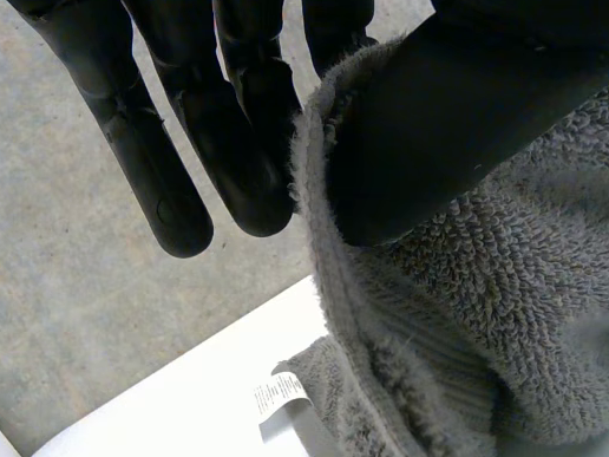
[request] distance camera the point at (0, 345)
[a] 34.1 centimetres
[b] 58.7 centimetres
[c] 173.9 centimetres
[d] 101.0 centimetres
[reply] b
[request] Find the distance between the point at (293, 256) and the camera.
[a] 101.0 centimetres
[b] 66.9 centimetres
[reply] b
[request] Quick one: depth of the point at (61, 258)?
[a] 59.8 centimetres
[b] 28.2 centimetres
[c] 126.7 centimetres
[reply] a
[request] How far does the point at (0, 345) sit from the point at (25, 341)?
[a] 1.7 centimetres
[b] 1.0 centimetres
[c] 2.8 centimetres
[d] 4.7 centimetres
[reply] c
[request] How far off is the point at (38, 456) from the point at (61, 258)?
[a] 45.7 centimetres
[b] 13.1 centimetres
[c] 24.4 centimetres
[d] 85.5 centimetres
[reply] c
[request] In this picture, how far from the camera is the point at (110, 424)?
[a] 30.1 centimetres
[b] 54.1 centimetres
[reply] b
